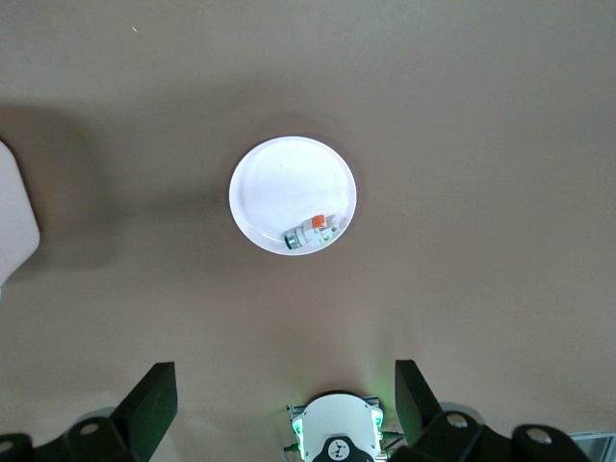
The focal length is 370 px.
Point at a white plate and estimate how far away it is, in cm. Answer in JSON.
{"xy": [292, 178], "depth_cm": 54.2}
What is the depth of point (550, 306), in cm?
66.6
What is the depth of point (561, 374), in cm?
74.5
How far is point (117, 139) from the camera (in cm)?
51.2
